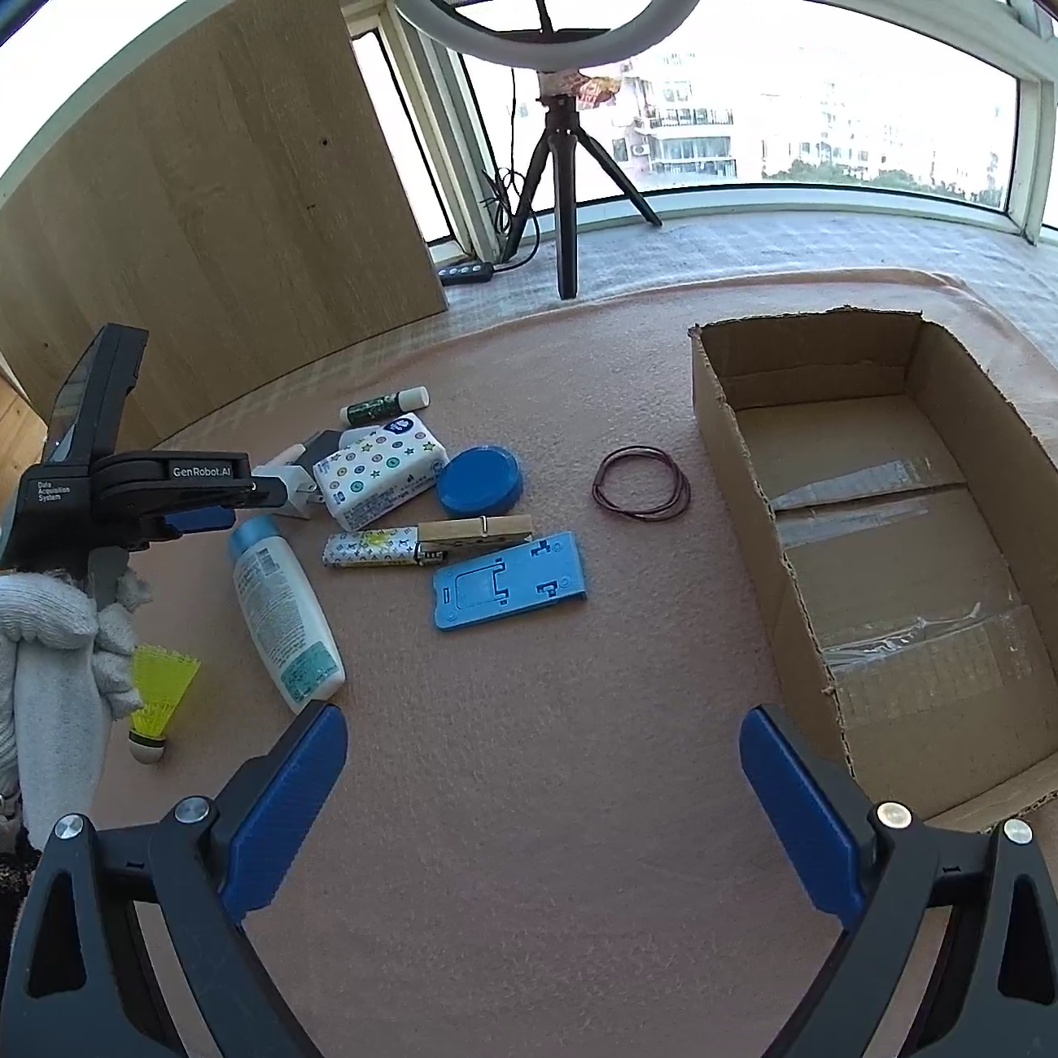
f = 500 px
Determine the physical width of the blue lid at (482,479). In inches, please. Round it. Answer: 2
